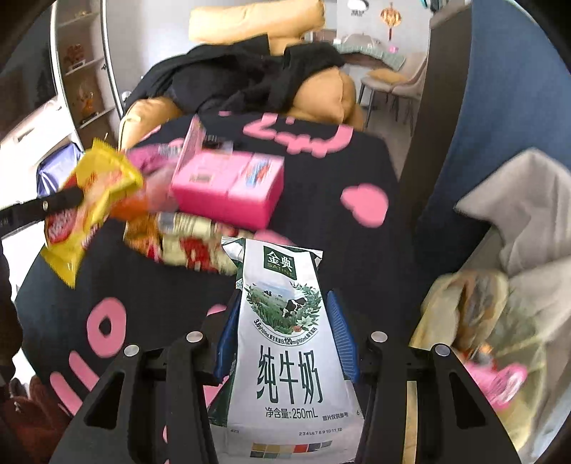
What is the distance between the flattened white milk carton at column 285, row 342 and the glossy pink box at column 228, row 186, measured point to point, in millimetres? Answer in a sentence. Answer: The distance separating the flattened white milk carton at column 285, row 342 and the glossy pink box at column 228, row 186 is roughly 162 mm.
What distance separates the spot at pixel column 366, row 74 from the spot at pixel column 249, row 252, in millimetres? Answer in a sentence. Answer: The distance separating the spot at pixel column 366, row 74 and the spot at pixel column 249, row 252 is roughly 2330 mm.
What is the true 3D distance from the spot at pixel column 383, row 74 to the spot at pixel column 134, row 136, in millimetres? Answer in a sentence. Answer: The distance from the spot at pixel column 383, row 74 to the spot at pixel column 134, row 136 is 2081 mm.
